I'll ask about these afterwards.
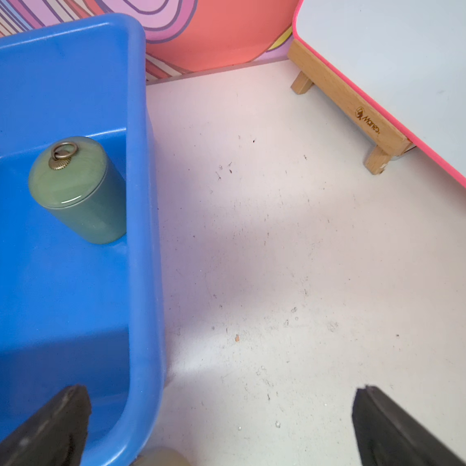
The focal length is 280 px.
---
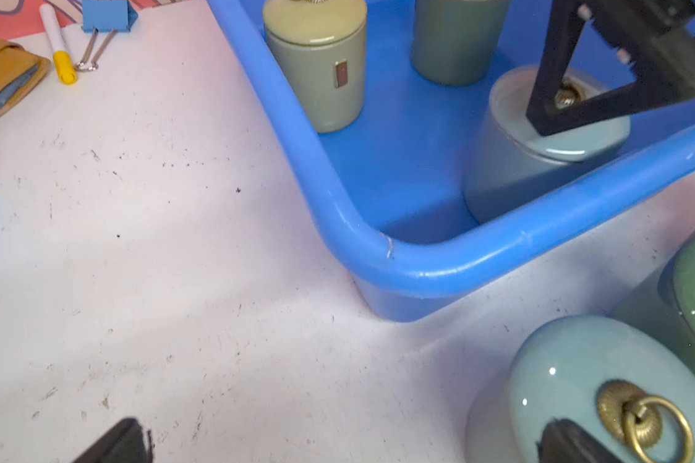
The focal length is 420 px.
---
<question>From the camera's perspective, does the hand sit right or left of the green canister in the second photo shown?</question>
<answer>Left</answer>
